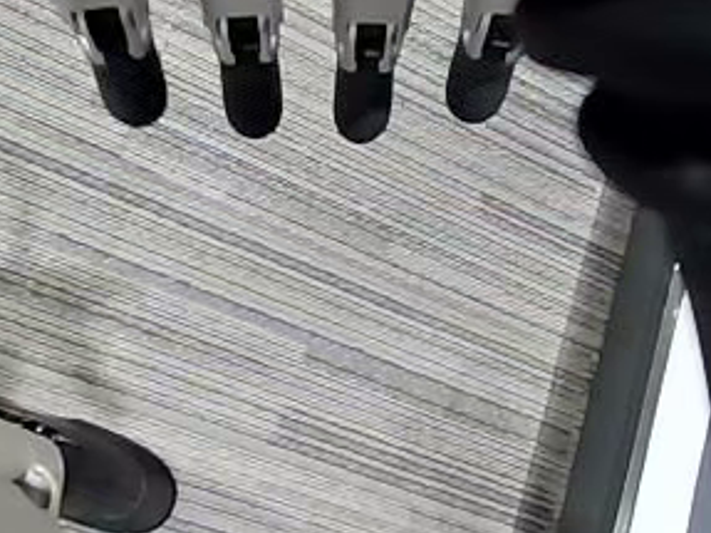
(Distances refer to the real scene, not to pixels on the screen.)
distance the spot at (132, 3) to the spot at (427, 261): 53.9 centimeters
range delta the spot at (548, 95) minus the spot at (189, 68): 11.0 centimeters
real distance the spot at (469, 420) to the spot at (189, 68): 37.6 centimeters
